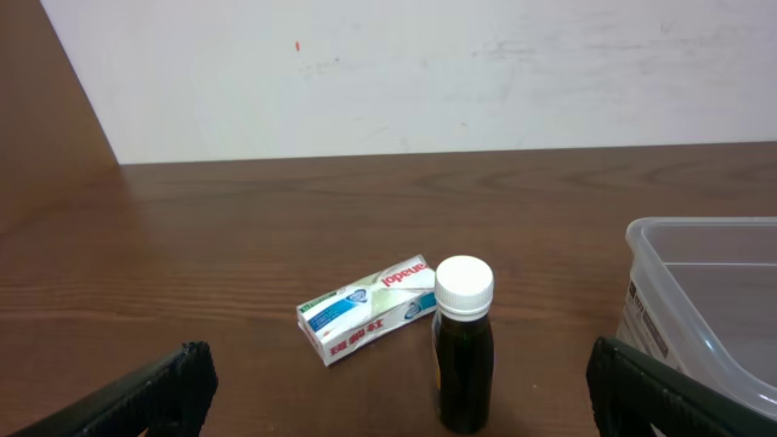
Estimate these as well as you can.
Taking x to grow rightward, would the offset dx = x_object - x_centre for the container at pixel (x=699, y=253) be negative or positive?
Positive
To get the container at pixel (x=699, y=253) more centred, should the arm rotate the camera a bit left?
No
